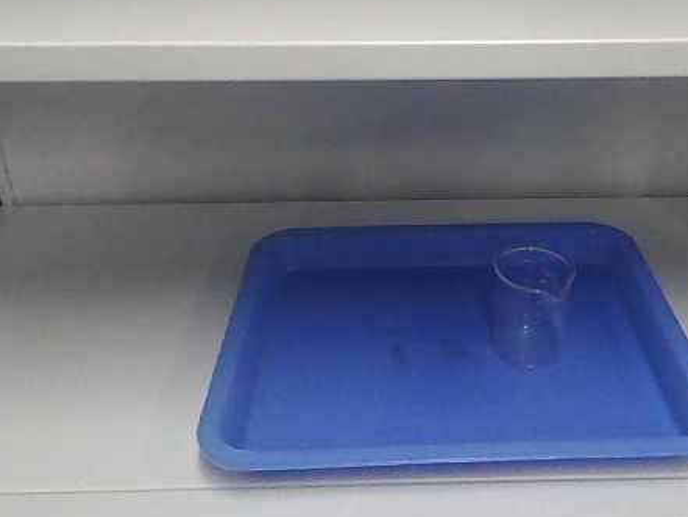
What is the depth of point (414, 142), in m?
0.787
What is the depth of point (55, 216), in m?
0.766
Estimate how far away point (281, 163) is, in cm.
78.6
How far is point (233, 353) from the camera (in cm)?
53.8
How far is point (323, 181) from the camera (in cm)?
80.0
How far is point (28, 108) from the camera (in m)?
0.751
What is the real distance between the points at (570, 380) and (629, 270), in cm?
12.4
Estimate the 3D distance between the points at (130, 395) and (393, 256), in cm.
23.9
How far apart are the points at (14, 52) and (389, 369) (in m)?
0.330
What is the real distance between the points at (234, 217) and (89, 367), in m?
0.223
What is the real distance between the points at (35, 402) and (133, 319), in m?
0.103
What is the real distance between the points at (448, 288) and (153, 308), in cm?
24.5
